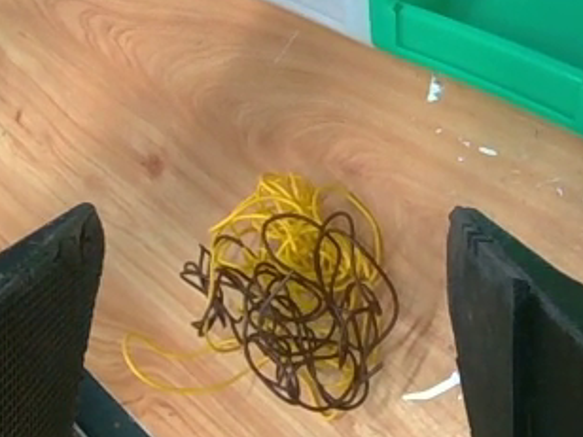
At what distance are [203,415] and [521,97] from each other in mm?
223

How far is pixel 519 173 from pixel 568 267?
1.84 inches

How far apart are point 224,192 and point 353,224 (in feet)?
0.269

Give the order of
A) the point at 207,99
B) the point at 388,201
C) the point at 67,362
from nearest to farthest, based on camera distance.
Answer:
the point at 67,362
the point at 388,201
the point at 207,99

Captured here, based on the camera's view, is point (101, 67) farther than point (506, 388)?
Yes

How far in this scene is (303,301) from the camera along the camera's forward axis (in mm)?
367

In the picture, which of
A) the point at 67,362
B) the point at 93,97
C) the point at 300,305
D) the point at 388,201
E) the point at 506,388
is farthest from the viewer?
the point at 93,97

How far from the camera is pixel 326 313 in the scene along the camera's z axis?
368mm

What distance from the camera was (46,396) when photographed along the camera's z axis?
0.391 ft

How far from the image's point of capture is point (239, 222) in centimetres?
38.5

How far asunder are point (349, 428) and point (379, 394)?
0.021m

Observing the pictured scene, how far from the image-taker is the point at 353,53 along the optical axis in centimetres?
41.8

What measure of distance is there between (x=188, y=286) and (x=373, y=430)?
0.424 feet

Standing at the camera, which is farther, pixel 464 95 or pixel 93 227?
pixel 464 95

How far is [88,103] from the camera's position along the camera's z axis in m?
0.514

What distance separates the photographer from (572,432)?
8.2 centimetres

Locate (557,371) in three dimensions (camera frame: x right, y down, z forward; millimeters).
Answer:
(28, 16, 86)

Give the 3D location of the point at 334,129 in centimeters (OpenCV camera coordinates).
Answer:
(2.2, -4.6, 41.6)

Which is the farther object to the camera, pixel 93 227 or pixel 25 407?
pixel 93 227

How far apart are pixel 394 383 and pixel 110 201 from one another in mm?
207

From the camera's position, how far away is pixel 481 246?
121 mm

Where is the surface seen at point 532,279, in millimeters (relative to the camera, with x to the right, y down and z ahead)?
(32, 8, 107)

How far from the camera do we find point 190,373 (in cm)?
43.3
